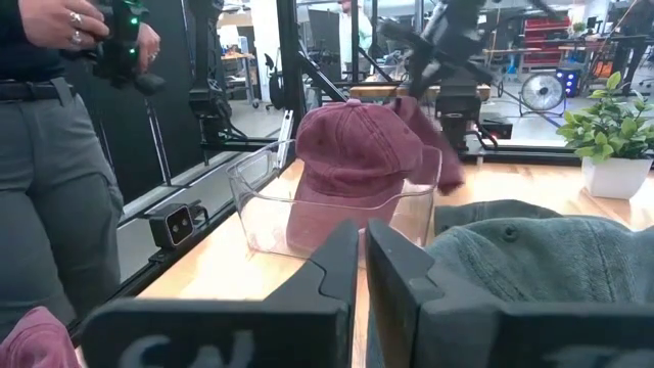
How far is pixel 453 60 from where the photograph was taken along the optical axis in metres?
0.461

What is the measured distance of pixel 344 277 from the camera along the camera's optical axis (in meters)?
0.067

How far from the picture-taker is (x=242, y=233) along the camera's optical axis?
1.623ft

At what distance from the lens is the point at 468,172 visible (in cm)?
67.3

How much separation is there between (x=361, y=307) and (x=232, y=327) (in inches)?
12.69

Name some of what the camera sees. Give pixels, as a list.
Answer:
- person (56, 153)

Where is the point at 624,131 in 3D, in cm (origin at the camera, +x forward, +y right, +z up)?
(49.5, 45.7, 8.1)

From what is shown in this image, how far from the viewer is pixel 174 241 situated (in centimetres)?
42.7

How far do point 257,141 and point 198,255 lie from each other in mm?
464

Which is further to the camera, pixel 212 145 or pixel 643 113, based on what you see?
pixel 212 145

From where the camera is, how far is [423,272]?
0.069m

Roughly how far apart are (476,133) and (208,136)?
2.151ft

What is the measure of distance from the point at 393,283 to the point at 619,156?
63.5cm

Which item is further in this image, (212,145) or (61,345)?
(212,145)

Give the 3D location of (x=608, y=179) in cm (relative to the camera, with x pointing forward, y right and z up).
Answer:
(53.1, 46.3, 0.9)

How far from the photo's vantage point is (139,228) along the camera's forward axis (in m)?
2.091

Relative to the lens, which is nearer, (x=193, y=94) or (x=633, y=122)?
(x=633, y=122)

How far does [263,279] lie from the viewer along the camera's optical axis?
15.31 inches
